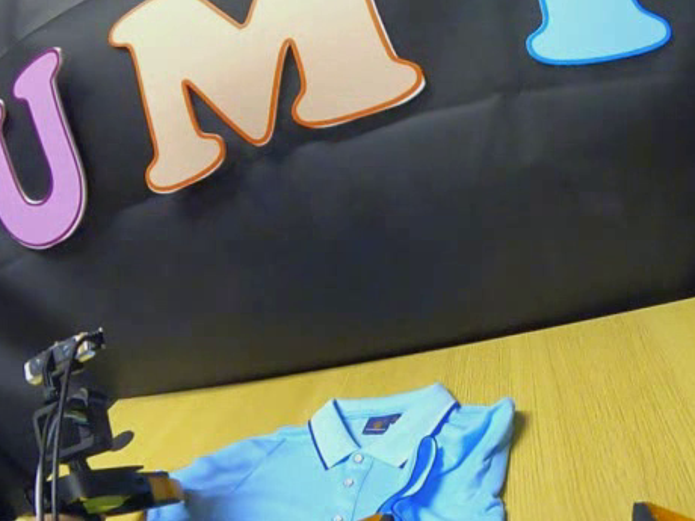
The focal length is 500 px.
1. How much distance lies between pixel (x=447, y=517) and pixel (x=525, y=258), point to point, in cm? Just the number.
34.8
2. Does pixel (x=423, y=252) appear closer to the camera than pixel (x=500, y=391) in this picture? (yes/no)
No.
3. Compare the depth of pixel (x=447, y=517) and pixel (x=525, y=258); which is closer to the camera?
pixel (x=447, y=517)
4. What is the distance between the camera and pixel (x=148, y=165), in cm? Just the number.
57.1
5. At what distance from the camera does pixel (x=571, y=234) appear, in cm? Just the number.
52.1
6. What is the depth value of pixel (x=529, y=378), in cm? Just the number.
48.2
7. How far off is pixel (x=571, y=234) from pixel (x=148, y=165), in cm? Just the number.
53.3
